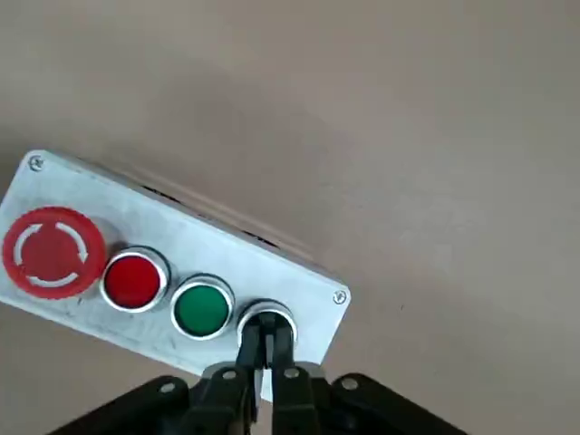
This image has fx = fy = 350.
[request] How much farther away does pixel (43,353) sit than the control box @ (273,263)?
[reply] 53 millimetres
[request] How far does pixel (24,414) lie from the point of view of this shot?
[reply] 227 millimetres
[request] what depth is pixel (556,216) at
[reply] 264 millimetres
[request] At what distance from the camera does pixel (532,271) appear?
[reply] 266 millimetres
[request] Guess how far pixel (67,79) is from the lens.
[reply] 212 millimetres
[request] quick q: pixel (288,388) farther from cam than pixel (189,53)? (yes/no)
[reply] no
